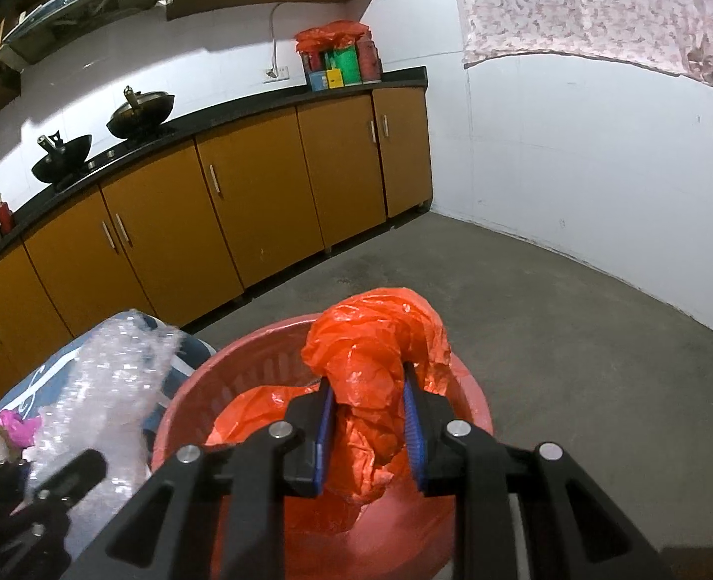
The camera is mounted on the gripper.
Operator: Can you tell if the orange plastic bag located at x=371, y=365 is closer to the camera than pixel x=144, y=183? Answer yes or no.
Robot: Yes.
Operator: Give a pixel on the red basket, and its distance along the optical axis in centimetres.
Robot: x=471, y=395, 21.3 centimeters
